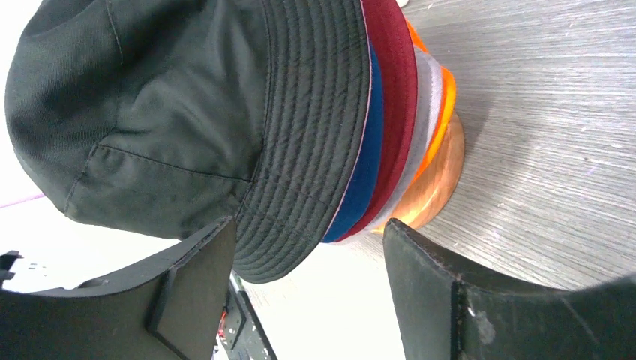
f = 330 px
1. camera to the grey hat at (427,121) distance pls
20.8 cm
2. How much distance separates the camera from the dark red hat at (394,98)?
19.9 cm
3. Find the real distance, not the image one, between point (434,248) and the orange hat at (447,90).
15.0 cm
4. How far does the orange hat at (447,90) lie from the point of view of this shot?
21.6 cm
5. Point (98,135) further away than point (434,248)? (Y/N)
Y
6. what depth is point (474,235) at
25.9 cm
